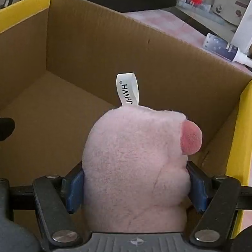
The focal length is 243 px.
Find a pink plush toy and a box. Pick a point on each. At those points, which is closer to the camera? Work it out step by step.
Pink plush toy: at (138, 152), depth ≈ 11.0 cm
Box: at (144, 52), depth ≈ 23.1 cm
Comparison: 11.0 < 23.1
Closer to the camera: pink plush toy
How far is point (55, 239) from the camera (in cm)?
5.4
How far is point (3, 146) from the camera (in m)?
0.22
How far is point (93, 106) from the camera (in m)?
0.29
